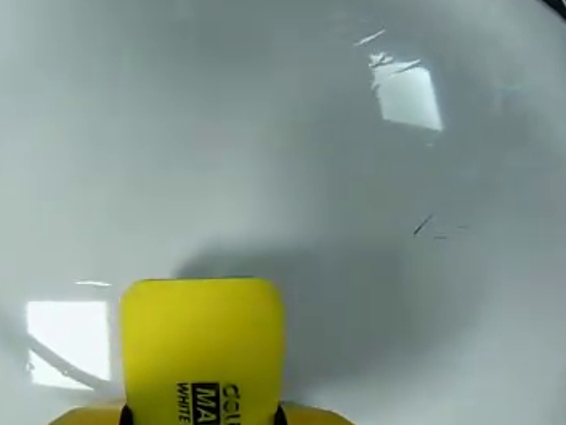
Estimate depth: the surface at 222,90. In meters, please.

The camera is 0.159 m from the surface at 222,90.

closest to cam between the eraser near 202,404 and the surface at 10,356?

It looks like the eraser near 202,404 is nearer.

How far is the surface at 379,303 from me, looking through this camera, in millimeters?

Maybe 159 mm.

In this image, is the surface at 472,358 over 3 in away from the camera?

Yes.

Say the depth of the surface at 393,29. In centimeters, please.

Close to 19.3 cm.

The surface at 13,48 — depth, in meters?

0.138 m.

